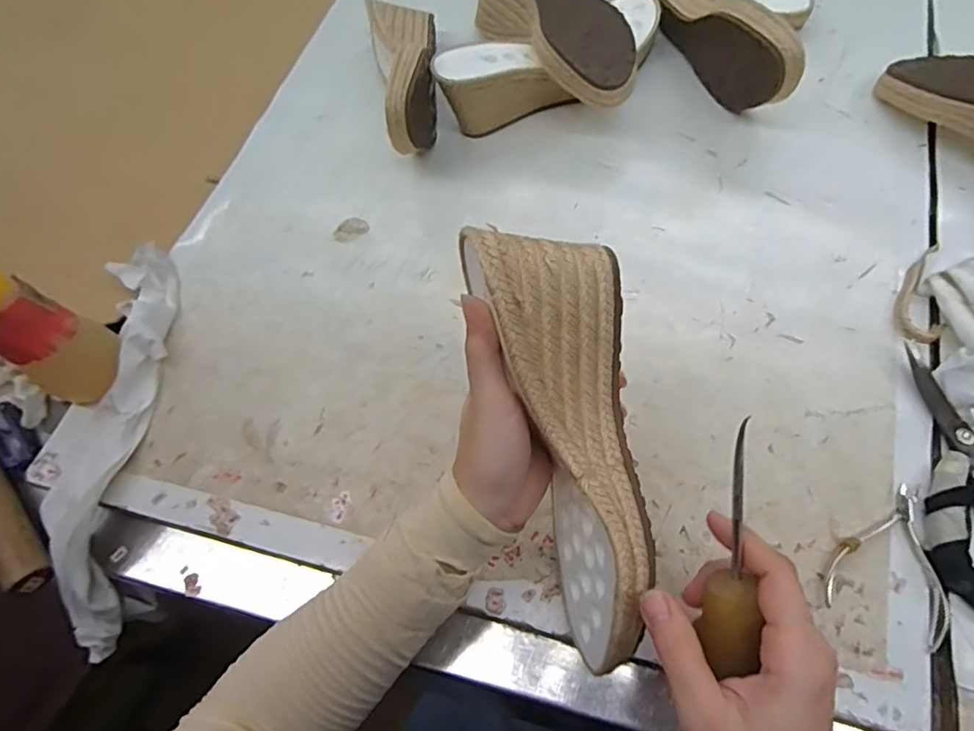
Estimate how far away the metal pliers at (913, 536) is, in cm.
37.4
